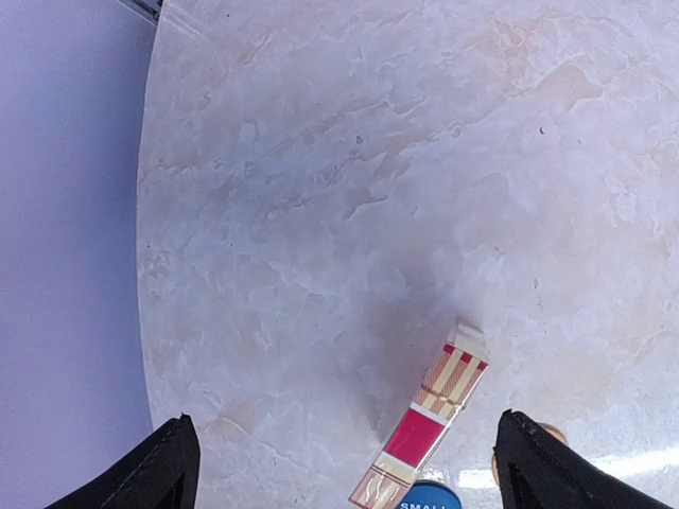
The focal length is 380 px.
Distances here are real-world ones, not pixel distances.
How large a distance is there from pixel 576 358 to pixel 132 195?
1.269 ft

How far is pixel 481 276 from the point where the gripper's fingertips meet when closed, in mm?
132

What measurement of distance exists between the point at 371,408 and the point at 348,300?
0.07m

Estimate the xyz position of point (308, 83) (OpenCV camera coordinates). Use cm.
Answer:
(-2.2, -11.6, 23.5)

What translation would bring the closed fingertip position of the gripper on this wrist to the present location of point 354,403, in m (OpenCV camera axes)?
(0.007, 0.040, 0.122)

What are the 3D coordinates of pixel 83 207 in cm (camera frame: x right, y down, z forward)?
(-22.5, -4.2, 27.3)

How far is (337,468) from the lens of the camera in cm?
21.9

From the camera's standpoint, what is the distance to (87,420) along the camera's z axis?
24.4cm

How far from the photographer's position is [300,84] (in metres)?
0.24

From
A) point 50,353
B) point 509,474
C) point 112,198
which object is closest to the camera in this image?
point 509,474

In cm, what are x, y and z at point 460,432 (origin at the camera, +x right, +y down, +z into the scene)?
(7.0, 10.3, 19.5)

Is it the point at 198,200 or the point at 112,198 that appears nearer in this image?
the point at 198,200

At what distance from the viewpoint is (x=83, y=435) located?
236 millimetres

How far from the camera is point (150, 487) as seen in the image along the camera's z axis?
2.60 inches

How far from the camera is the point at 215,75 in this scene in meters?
0.26

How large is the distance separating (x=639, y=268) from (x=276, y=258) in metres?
0.22

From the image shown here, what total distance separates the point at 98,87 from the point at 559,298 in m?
0.41

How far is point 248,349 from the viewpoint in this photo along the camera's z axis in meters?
0.24

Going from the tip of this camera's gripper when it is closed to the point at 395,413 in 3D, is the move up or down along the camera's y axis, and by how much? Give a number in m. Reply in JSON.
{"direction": "down", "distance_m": 0.043}

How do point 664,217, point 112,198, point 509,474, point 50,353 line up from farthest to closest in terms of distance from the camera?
point 112,198, point 50,353, point 664,217, point 509,474

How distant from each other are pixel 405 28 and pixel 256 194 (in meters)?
0.15

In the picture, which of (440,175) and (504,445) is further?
(440,175)

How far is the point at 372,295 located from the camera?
0.21m

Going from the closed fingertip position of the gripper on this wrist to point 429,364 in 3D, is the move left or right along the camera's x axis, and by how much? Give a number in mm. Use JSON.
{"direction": "right", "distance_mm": 49}

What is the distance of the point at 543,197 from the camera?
0.18 metres

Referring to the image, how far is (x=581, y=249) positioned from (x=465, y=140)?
0.298ft
